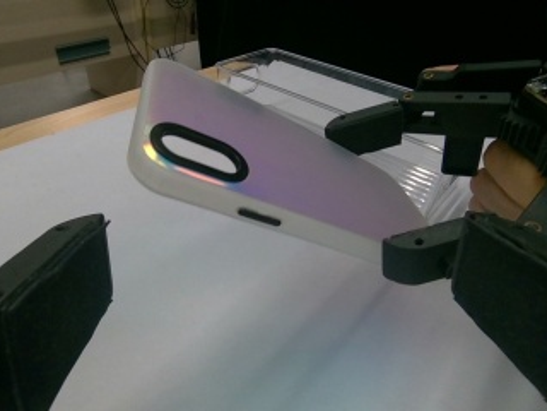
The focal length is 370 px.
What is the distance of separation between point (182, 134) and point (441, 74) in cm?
15.5

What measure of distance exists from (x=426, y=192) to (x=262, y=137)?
0.242 meters

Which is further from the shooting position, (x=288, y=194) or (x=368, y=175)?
(x=368, y=175)

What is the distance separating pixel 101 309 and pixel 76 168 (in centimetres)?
30.9

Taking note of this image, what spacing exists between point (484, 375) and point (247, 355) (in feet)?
0.445

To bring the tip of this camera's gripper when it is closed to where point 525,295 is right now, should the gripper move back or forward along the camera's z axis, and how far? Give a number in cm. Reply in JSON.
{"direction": "back", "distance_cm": 4.0}

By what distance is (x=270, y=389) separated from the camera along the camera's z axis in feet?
0.658

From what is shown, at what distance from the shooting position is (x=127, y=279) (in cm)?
24.8

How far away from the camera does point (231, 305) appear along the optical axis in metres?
0.241

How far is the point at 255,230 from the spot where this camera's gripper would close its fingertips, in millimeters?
187

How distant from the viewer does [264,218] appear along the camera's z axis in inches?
4.68

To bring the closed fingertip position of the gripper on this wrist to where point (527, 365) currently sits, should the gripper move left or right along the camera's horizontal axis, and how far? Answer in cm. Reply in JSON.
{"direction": "right", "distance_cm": 5.0}

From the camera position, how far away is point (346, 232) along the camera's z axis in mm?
134

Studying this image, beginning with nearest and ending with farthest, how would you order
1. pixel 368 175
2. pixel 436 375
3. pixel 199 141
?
pixel 199 141, pixel 368 175, pixel 436 375

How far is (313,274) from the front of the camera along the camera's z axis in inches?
10.57

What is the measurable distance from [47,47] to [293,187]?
1487 millimetres

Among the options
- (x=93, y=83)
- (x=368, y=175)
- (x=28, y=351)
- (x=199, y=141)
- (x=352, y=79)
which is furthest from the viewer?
(x=93, y=83)

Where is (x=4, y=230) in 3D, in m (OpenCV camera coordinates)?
(-0.212, 0.020, 0.273)

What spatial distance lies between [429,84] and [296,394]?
0.591 feet

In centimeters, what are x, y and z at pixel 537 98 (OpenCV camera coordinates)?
(11.3, -4.6, 16.8)

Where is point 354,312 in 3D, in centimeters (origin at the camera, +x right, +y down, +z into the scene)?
(5.2, 7.0, 24.7)

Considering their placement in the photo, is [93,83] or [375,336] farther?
[93,83]

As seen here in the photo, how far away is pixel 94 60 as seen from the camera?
139.9 cm

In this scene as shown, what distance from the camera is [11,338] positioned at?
0.179ft

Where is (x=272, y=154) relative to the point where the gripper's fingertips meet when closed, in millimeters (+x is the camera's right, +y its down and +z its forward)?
(0, -27, 28)

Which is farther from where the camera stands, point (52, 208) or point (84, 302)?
point (52, 208)

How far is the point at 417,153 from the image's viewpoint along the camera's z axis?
410mm
